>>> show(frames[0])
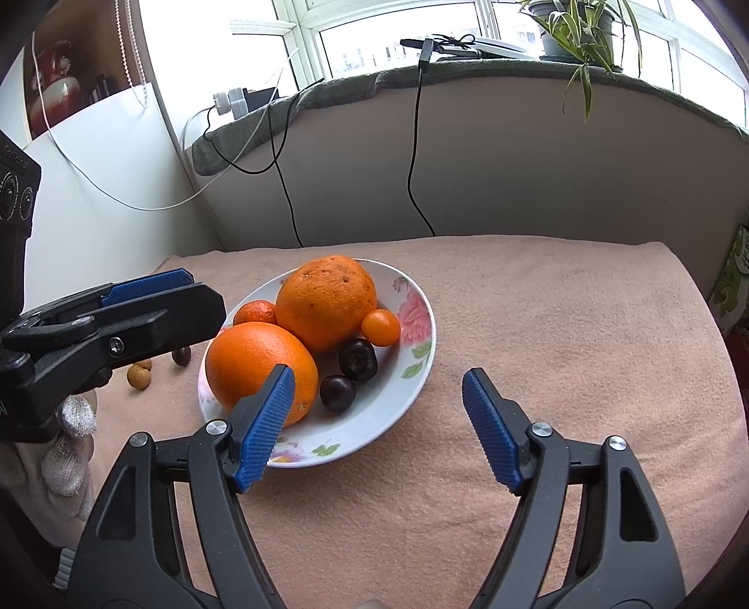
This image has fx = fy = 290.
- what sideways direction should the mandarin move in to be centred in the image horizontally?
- right
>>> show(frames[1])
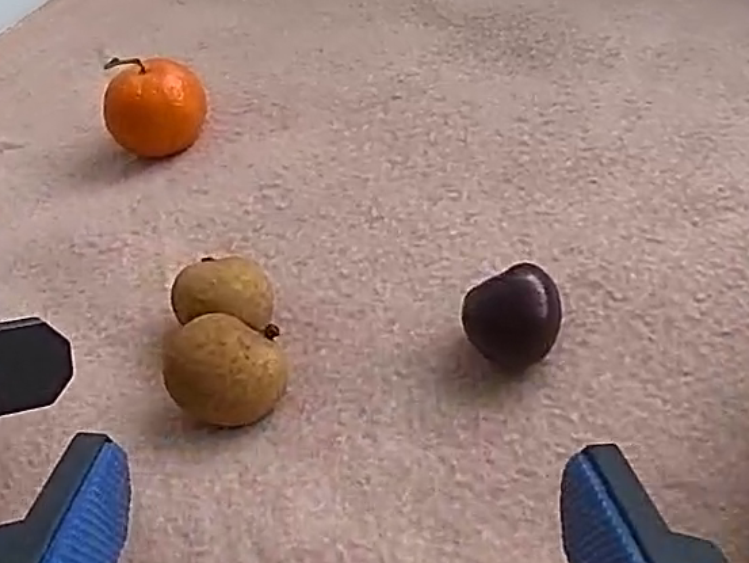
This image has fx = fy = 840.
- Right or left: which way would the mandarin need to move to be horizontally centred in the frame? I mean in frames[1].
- right
